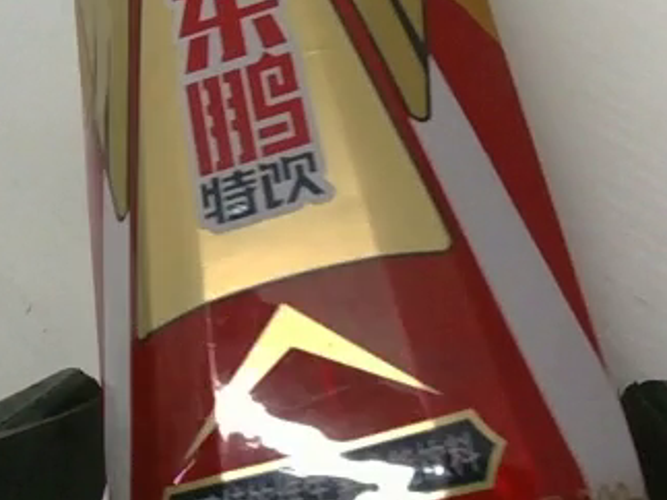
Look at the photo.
[request] Given point <515, 492> and the gold-and-red bottle seen at <298, 164>, return the one farther from the camera.
[reply] Between point <515, 492> and the gold-and-red bottle seen at <298, 164>, the greater distance from the camera belongs to the gold-and-red bottle seen at <298, 164>.
[request] Given point <647, 257> and point <207, 290>, return the one farther from the camera.
[reply] Between point <647, 257> and point <207, 290>, the greater distance from the camera belongs to point <647, 257>.
[request] How far from the camera would you say point <339, 215> is?
[reply] From the look of it, point <339, 215> is 11.1 cm from the camera.
[request] Between the gold-and-red bottle seen at <298, 164> and point <207, 290>, what's the distance?
[reply] Going straight from the gold-and-red bottle seen at <298, 164> to point <207, 290> covers 2.0 cm.
